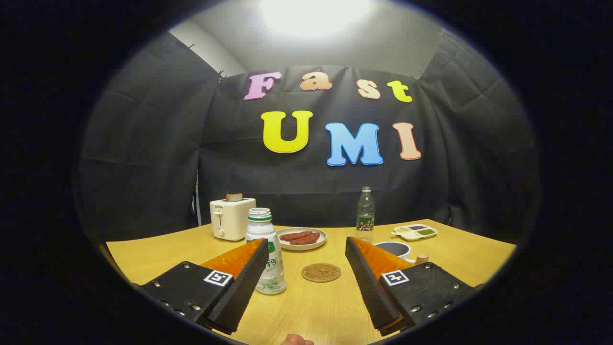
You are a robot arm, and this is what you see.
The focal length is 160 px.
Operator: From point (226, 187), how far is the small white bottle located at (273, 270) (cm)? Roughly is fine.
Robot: It's about 76 centimetres.
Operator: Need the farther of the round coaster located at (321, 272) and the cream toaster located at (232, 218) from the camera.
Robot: The cream toaster is further.
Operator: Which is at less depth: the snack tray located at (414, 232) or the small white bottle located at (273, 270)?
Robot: The small white bottle sits closer.
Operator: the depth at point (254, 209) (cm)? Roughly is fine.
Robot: Its depth is about 22 centimetres.
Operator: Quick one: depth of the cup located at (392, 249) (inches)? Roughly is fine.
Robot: Its depth is about 10 inches.
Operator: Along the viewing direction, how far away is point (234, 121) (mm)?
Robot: About 862 millimetres from the camera.
